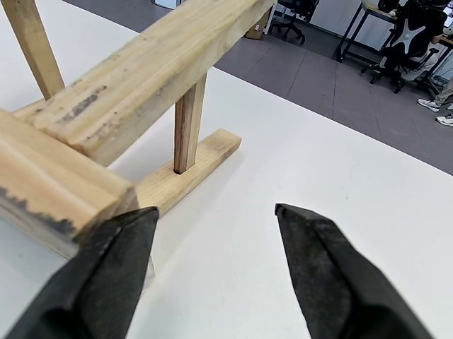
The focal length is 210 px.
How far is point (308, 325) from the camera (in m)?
0.07
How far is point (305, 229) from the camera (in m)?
0.07
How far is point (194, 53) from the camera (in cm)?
13.2
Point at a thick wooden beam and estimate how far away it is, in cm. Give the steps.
Pixel: (23, 13)
Edges: (22, 50), (48, 40)
Size in pixels = sqrt((48 - 22)^2 + (50 - 40)^2) = 28 px
Real size: about 2.7 cm
Distance from the camera = focal length * real size / size in pixels = 210 * 2.7 / 28 = 20.2 cm
